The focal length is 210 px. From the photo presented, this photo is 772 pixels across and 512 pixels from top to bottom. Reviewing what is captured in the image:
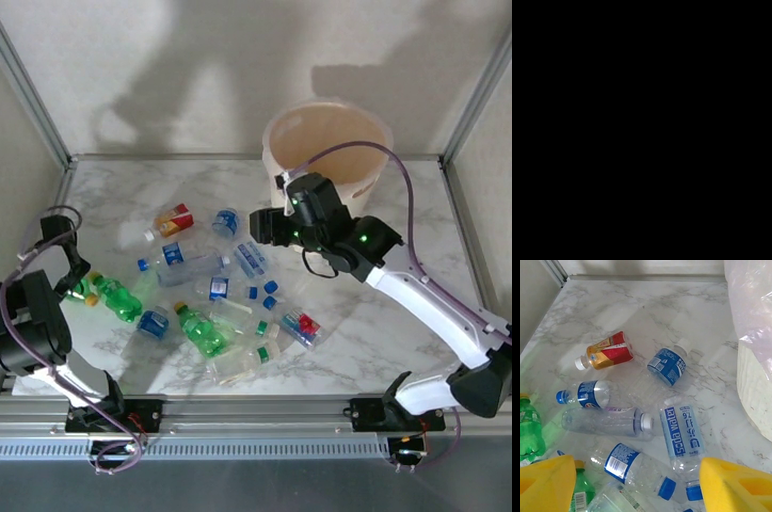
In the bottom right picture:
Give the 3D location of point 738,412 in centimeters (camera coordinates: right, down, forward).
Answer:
(16.1, 4.5, 36.6)

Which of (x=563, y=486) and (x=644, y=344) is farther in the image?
(x=644, y=344)

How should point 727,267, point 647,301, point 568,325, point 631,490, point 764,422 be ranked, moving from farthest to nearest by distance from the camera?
point 568,325, point 647,301, point 631,490, point 764,422, point 727,267

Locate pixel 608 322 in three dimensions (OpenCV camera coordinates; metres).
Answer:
(-0.102, -0.170, 0.551)

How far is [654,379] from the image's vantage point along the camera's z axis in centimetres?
43.7

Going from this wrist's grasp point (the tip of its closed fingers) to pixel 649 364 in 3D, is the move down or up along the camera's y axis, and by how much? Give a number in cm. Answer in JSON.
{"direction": "up", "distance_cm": 7.7}

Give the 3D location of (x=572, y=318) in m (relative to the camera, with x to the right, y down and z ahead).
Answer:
(-0.216, -0.197, 0.599)

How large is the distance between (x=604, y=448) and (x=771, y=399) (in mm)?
277

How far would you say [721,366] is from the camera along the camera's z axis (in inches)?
16.13

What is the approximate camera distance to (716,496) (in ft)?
0.25

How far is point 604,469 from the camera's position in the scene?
0.34 m

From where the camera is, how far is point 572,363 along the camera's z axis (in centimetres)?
52.7

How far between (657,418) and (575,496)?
0.19 meters

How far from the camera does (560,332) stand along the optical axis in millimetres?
591

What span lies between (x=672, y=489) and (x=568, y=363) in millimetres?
392

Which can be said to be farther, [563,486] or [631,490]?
[631,490]

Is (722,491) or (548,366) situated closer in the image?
(722,491)

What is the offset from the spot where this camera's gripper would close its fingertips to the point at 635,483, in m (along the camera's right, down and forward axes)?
(-0.013, 0.118, 0.232)

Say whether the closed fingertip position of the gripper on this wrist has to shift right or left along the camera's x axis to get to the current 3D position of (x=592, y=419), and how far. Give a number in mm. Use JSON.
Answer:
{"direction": "left", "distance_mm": 99}

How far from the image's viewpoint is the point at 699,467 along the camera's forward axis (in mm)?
302

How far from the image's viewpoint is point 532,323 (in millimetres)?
693

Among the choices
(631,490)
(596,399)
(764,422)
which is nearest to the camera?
(764,422)

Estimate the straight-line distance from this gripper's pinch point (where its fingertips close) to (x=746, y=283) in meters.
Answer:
0.11

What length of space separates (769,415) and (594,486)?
1.033 ft

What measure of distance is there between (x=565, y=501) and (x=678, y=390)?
0.35m

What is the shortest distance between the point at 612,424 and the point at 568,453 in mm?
134

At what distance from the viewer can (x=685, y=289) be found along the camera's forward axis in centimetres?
51.9
